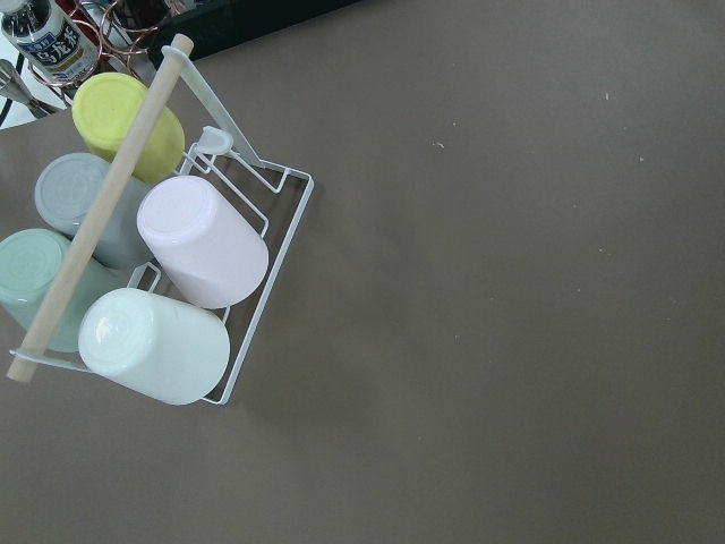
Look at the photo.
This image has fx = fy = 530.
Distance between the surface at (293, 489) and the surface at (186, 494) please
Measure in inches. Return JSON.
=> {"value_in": 3.7}
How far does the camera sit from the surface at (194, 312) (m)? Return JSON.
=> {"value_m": 0.376}
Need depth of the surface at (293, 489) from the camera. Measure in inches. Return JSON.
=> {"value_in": 17.5}
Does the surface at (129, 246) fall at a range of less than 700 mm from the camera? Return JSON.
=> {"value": true}
